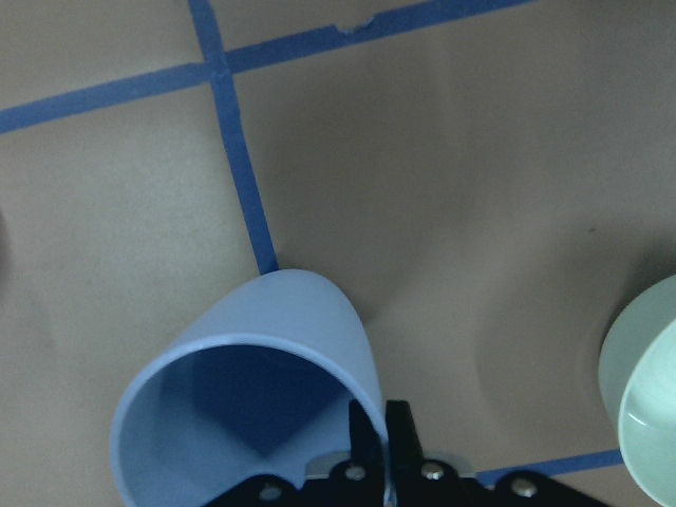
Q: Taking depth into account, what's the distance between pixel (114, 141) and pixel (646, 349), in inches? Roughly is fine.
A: 10
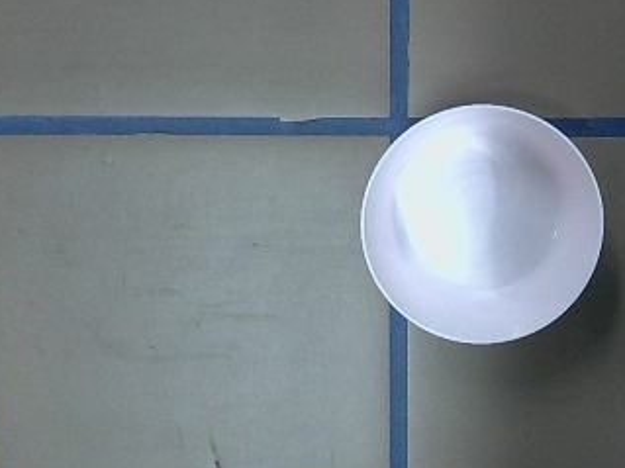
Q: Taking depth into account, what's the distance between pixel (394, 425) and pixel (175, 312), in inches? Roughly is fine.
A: 5
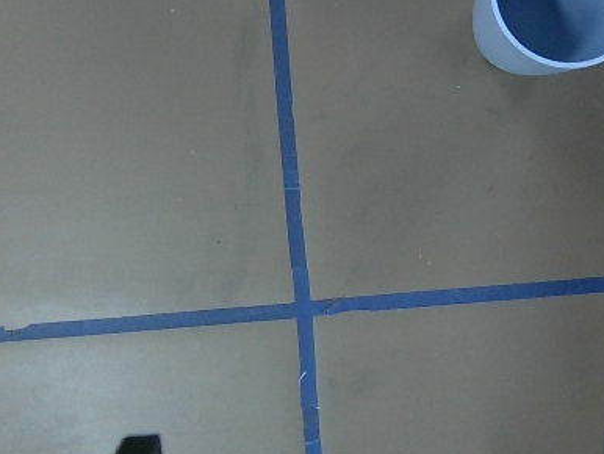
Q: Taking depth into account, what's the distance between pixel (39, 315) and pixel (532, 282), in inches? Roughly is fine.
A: 12
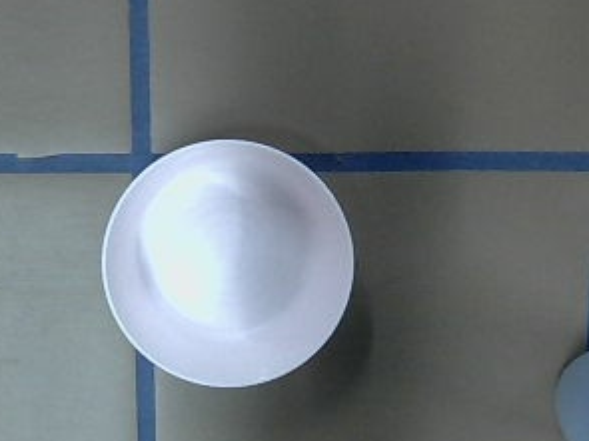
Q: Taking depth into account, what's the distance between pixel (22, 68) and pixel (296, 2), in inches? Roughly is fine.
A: 6
